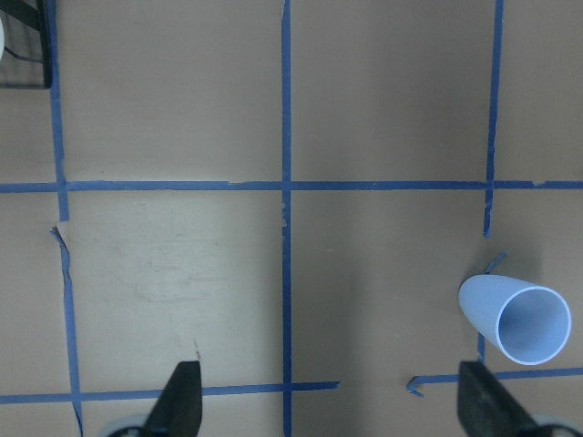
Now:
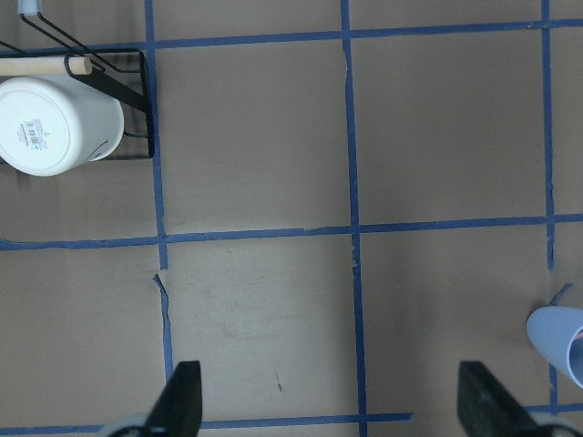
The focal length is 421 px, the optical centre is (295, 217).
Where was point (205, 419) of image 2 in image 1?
[114, 389]
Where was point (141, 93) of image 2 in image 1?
[35, 6]
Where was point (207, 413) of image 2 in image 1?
[116, 383]
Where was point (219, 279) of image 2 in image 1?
[131, 236]
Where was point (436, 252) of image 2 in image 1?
[372, 214]
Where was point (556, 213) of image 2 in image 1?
[495, 179]
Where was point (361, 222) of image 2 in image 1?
[293, 178]
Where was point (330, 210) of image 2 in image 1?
[259, 163]
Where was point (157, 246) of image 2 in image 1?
[55, 194]
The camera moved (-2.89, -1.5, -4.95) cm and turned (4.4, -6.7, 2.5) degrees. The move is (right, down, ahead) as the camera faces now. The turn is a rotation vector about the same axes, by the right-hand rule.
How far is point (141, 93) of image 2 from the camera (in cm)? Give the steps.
In image 1: (35, 6)
Lens distortion: small
With the camera's turn undone = (35, 6) rotated by (-4.4, 6.7, -2.5) degrees = (98, 66)
Parallax in x = 98 - 141 = -43 px
Pixels from centre = 98 - 295 = -197 px
Depth = (focal length * move right - pixels from centre * move ahead) / parallax = (421 * (-2.89) - (-197) * (-4.95)) / (-43) = (-1216.69 - 975.15) / (-43) = -2191.84 / (-43) = 51.0 cm
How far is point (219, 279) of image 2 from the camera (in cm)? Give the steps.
In image 1: (131, 236)
Lens distortion: small
With the camera's turn undone = (131, 236) rotated by (-4.4, 6.7, -2.5) degrees = (186, 273)
Parallax in x = 186 - 219 = -33 px
Pixels from centre = 186 - 295 = -109 px
Depth = (focal length * move right - pixels from centre * move ahead) / parallax = (421 * (-2.89) - (-109) * (-4.95)) / (-33) = (-1216.69 - 539.55) / (-33) = -1756.24 / (-33) = 53.2 cm
